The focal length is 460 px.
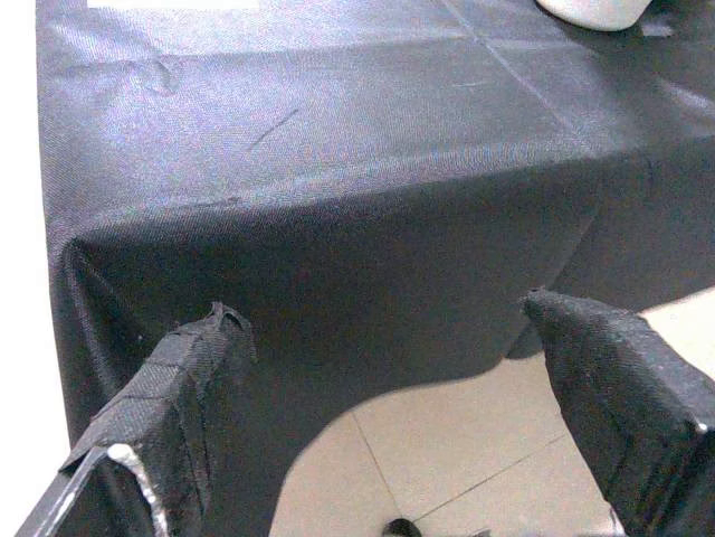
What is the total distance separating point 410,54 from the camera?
0.271 meters

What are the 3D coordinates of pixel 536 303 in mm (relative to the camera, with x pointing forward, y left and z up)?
(105, -40, -8)

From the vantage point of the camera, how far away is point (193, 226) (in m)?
0.162

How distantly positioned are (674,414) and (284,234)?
140mm

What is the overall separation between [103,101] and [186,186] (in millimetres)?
66

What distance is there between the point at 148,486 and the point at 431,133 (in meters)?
0.197

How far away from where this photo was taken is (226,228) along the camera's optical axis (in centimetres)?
16.7

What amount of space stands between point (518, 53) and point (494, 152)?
0.122 meters

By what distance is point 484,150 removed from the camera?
221mm

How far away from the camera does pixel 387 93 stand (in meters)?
0.239

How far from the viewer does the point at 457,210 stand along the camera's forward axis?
20.5 centimetres

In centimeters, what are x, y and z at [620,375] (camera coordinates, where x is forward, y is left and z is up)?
(7.2, -4.1, -1.7)

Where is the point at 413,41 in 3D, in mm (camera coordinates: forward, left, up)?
(281, -31, 140)

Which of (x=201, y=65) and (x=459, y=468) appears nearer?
(x=201, y=65)

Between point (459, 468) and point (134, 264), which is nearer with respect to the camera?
point (134, 264)

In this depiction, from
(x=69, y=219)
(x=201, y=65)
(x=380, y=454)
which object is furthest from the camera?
(x=380, y=454)

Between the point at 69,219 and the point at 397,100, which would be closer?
the point at 69,219

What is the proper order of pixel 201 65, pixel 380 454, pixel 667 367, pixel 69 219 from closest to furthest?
pixel 667 367 < pixel 69 219 < pixel 201 65 < pixel 380 454

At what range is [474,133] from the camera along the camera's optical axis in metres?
0.230

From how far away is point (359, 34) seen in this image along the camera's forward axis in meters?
0.274

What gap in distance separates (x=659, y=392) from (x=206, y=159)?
170mm

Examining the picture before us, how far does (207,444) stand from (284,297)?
0.118 meters

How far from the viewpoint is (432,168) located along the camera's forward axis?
205 mm
